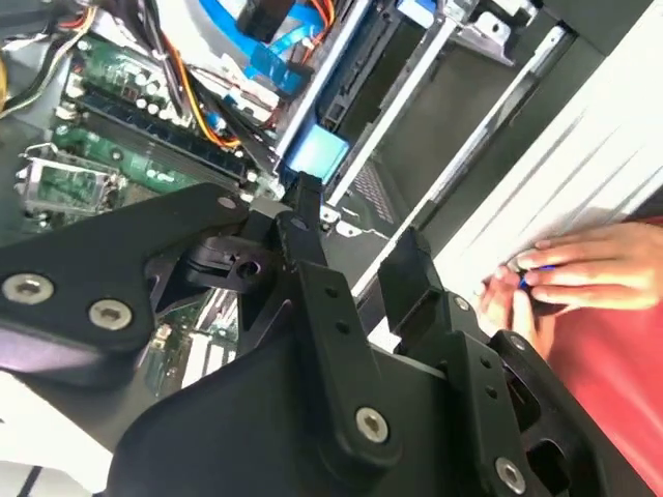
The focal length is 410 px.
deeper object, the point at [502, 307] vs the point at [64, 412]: point at [502, 307]
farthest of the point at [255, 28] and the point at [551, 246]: point at [551, 246]
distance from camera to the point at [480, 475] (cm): 6.4
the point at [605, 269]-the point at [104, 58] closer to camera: point at [104, 58]
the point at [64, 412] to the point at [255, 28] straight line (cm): 14.1
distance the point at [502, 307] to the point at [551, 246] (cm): 8.3
